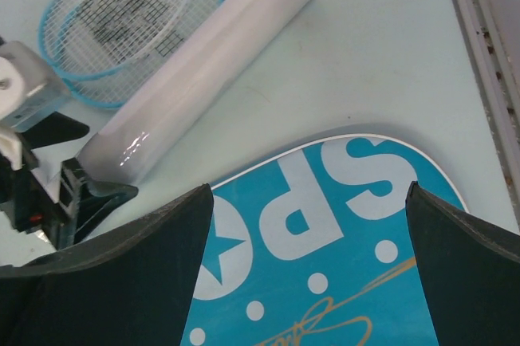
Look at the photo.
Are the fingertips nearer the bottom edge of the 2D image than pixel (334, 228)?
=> no
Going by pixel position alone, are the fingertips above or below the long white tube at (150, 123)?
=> below
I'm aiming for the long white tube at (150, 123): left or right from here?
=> left
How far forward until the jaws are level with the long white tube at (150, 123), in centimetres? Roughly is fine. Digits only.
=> 17
